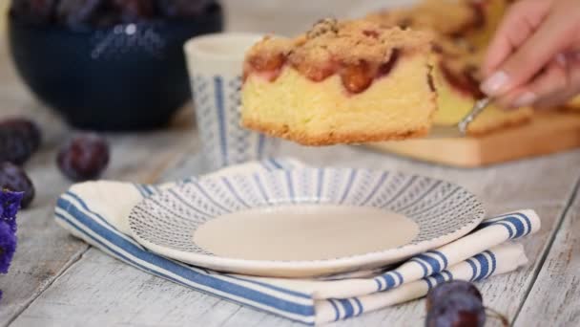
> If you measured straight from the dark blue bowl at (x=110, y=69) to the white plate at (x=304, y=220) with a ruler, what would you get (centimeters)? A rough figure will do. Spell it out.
twenty-seven centimetres
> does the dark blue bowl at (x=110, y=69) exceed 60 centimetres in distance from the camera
yes
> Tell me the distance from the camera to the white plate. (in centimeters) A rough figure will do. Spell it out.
ninety-one centimetres
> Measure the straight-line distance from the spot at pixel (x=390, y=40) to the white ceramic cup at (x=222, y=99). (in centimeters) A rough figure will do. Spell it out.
eighteen centimetres
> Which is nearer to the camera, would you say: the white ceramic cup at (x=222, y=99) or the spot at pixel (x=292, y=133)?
the spot at pixel (x=292, y=133)
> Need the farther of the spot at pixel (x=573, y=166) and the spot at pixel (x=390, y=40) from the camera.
the spot at pixel (x=573, y=166)
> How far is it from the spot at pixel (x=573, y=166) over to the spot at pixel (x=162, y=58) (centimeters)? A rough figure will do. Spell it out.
thirty-one centimetres
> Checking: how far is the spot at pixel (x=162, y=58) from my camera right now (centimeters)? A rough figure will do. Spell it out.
one hundred twelve centimetres
